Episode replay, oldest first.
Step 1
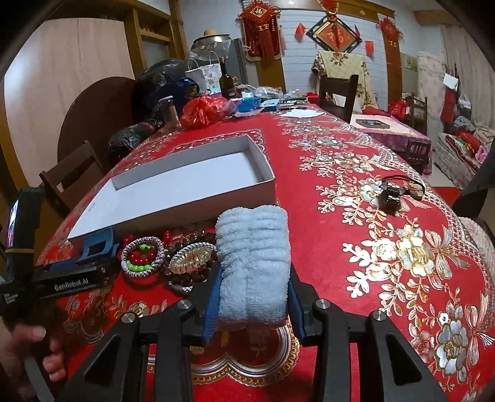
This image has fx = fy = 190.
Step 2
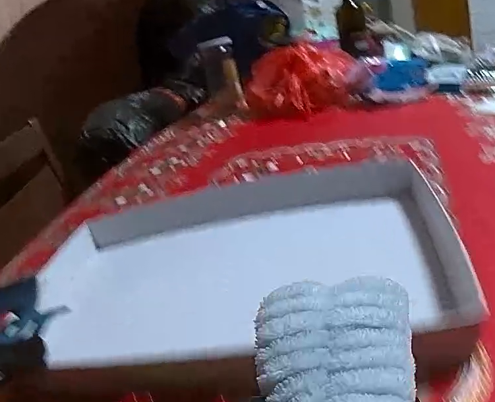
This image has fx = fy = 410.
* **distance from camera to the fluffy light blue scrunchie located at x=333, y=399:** 9.3 centimeters
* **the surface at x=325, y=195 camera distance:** 36.7 centimeters
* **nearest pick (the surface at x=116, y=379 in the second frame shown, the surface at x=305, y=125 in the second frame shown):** the surface at x=116, y=379 in the second frame shown
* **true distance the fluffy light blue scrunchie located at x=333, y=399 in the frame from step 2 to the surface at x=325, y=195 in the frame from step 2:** 28.4 centimeters
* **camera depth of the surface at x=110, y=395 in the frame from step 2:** 22.4 centimeters
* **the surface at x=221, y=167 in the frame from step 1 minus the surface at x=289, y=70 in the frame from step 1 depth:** -170.9 centimeters
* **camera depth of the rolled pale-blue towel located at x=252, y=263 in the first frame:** 10.4 centimeters
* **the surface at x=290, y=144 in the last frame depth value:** 58.3 centimeters
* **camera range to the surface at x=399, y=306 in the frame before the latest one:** 10.6 centimeters
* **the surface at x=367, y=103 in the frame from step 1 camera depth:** 208.0 centimeters
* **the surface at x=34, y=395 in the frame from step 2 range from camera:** 24.4 centimeters
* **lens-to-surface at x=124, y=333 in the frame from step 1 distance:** 5.3 centimeters
